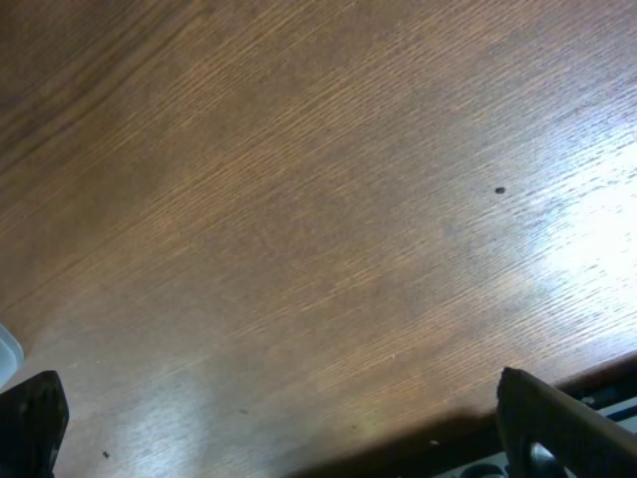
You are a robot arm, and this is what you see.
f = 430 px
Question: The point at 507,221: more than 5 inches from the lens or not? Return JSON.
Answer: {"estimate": true}

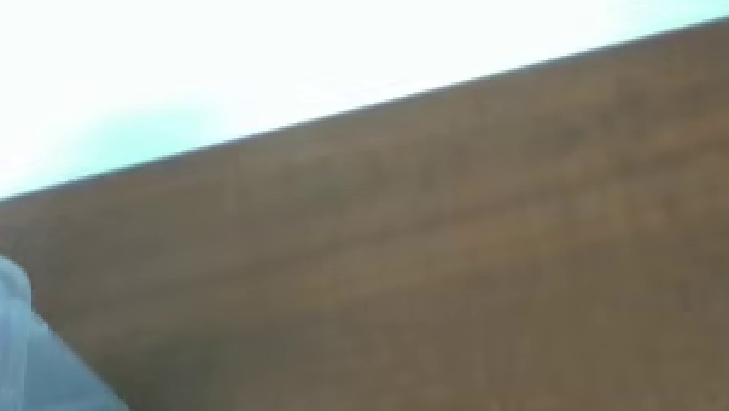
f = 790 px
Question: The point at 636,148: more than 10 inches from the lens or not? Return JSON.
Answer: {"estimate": true}

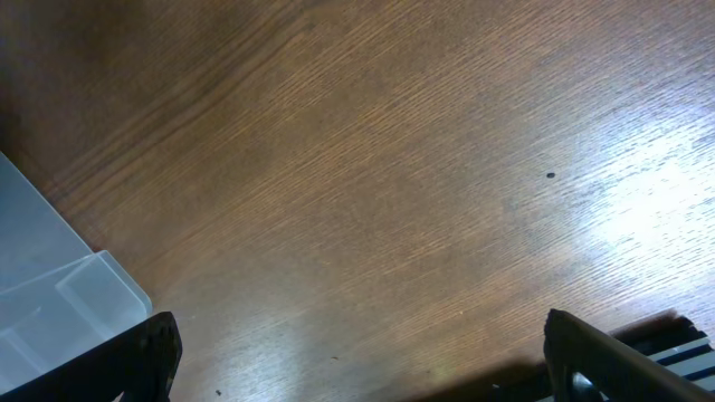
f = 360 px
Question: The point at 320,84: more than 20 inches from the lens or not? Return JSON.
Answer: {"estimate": false}

